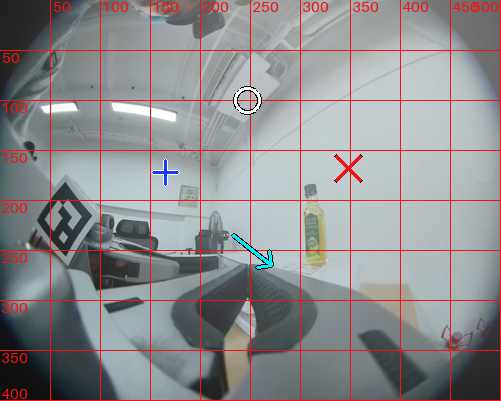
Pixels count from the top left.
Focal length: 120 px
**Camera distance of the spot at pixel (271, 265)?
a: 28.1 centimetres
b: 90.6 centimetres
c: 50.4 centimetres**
a

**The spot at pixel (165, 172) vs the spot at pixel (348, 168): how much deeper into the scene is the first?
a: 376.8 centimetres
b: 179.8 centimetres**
b

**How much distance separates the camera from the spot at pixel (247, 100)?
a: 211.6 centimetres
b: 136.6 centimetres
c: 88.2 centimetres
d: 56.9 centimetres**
b

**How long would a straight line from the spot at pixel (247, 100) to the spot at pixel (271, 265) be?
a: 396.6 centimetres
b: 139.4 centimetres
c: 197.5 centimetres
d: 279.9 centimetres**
c

